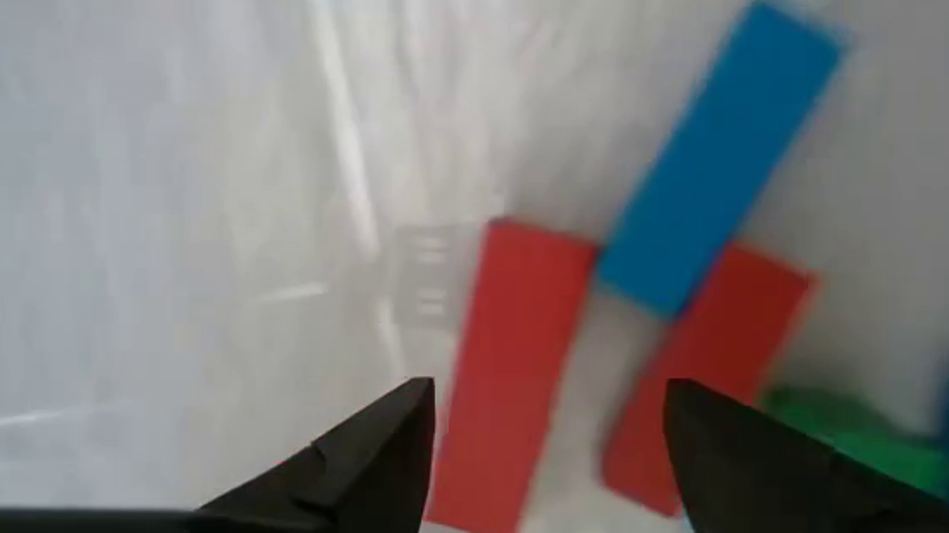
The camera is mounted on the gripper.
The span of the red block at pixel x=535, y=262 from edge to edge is 2.7 cm.
